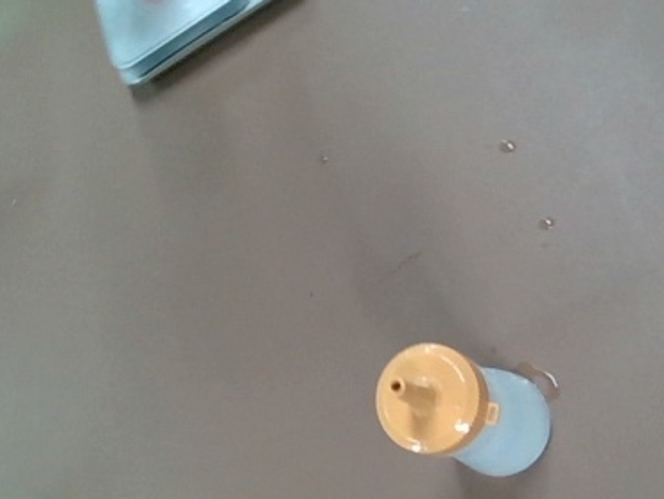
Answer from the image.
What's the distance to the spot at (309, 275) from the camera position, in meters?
Around 0.561 meters.
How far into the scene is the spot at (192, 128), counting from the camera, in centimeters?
66.4 centimeters, roughly.
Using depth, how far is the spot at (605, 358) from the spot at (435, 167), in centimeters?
19.6 centimeters or so.
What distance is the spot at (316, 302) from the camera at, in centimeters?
The depth is 55.0 centimeters.
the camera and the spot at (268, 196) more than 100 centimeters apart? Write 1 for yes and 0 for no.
0
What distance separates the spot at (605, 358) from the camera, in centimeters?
Roughly 44.0 centimeters.
